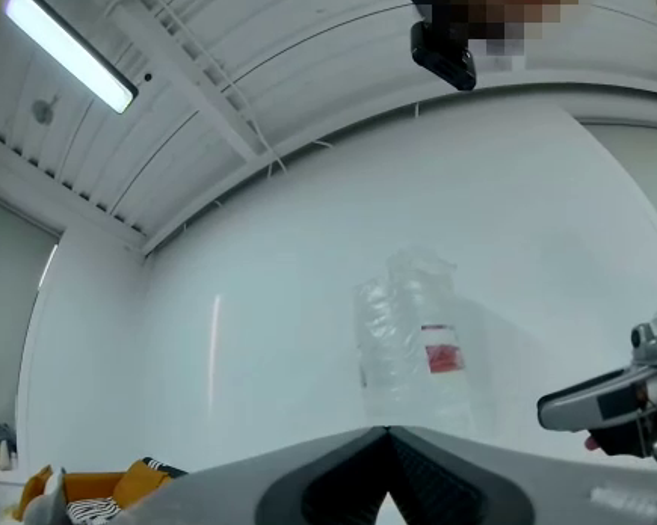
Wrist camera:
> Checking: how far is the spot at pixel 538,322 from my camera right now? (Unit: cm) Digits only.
55
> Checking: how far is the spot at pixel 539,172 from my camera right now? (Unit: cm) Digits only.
80
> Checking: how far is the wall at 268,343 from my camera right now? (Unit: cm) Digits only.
109
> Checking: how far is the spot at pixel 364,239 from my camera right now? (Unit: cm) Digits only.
109
